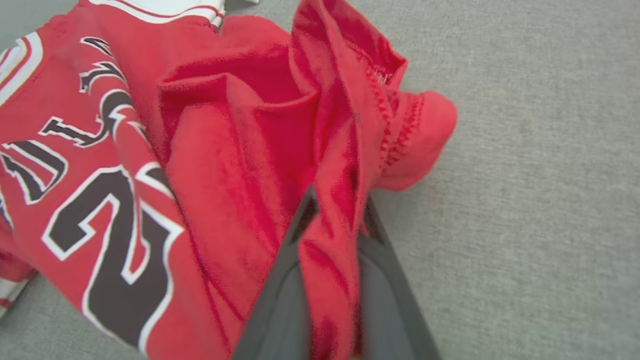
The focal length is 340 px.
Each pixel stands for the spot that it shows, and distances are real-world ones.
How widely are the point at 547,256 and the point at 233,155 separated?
12.2 centimetres

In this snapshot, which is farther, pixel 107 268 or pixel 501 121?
pixel 501 121

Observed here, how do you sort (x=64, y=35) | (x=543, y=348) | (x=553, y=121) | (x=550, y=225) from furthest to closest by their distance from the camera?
(x=64, y=35), (x=553, y=121), (x=550, y=225), (x=543, y=348)

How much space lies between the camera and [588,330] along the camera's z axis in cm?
10.6

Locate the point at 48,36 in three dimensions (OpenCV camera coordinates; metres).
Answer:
(-0.209, -0.110, 0.258)

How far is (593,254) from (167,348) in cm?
14.7

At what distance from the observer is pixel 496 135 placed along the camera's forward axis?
0.500ft

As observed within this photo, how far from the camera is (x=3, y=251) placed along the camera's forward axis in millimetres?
151

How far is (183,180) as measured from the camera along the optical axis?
0.365 ft

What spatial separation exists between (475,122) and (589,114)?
5.4 cm

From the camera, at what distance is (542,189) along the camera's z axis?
13.4 centimetres

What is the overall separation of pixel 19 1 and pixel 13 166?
35.6 centimetres

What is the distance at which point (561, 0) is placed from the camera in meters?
0.206

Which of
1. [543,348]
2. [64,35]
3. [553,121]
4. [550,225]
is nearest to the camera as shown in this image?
[543,348]

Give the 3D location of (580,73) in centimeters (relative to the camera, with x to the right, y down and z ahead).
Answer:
(13.7, -5.7, 16.5)

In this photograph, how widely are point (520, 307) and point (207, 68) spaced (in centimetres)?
14.7

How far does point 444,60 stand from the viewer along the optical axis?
0.186 meters

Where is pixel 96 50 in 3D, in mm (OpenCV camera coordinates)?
(-117, -68, 177)

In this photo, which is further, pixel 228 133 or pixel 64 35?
pixel 64 35

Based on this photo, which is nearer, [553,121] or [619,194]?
[619,194]

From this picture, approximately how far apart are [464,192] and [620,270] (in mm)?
61

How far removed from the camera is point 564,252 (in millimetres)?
120

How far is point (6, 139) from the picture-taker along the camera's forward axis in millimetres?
182
